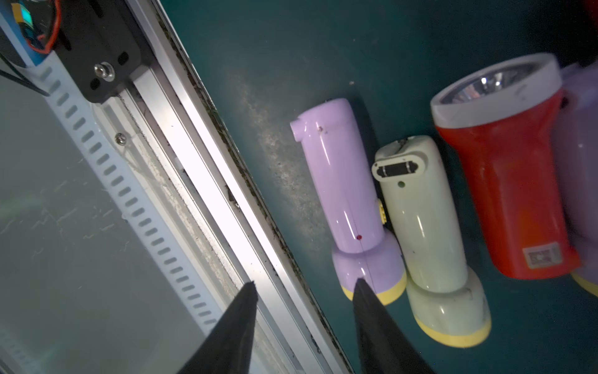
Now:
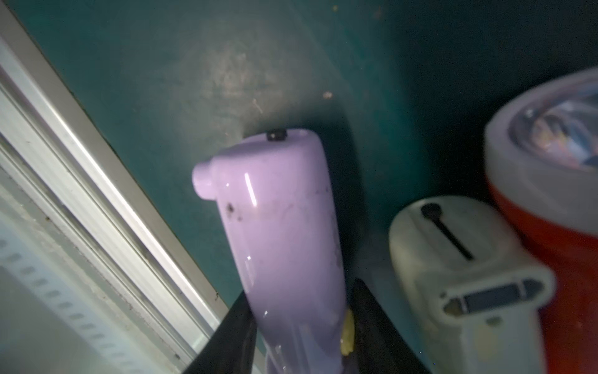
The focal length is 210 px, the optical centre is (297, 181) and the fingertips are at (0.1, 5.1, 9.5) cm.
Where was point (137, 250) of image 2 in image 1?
[224, 194]
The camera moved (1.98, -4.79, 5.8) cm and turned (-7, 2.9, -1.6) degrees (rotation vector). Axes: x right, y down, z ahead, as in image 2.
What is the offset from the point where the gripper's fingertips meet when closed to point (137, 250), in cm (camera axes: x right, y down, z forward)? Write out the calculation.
Same point in image 1: (224, 194)
Lens distortion: small
Without the rotation = (224, 194) rotated by (7, -2.9, 1.6) degrees = (212, 166)
Shift in y = 166 - 250 = -84 px
Pixels from centre = 166 - 181 = -15 px
Depth = (focal length × move down - pixels from centre × move ahead) / shift = (210 × (-4.79) - (-15) × 5.8) / (-84) = (-1005.9 - (-87)) / (-84) = -918.9 / (-84) = 10.9 cm
Right of the camera ≈ -8.3 cm
Down from the camera ≈ 3.4 cm
From the fingertips = (right, down, depth) - fingertips = (-8.3, 3.4, 10.9) - (0.1, 5.1, 9.5) = (-8.4, -1.7, 1.4) cm
Is that point where the fingertips would close? no
